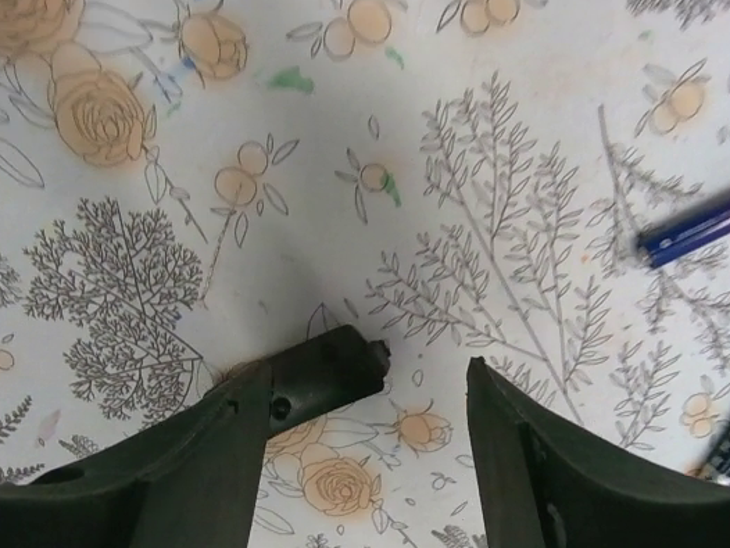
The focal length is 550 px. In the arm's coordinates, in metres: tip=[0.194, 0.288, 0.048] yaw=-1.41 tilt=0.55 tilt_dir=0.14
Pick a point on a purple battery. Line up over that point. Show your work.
Purple battery: pixel (661, 246)
Where the gripper would land: (368, 332)
Error right in the picture ≈ 0.089 m
Error up in the picture ≈ 0.029 m
Picture right, in the arm's axes = (cos(yaw), sin(yaw)) = (cos(-1.41), sin(-1.41)) = (0.160, -0.987)
Picture up, in the arm's axes = (-sin(yaw), cos(yaw)) = (0.987, 0.160)
Move = error right × picture right + error up × picture up = 0.089 × (0.160, -0.987) + 0.029 × (0.987, 0.160) = (0.043, -0.083) m
New position = tip + move = (0.194, 0.288) + (0.043, -0.083) = (0.237, 0.205) m
Length of the move = √(0.043² + (-0.083)²) = 0.093 m
Lined up before the move (within 0.02 m)? 0.093 ≥ 0.02, so no
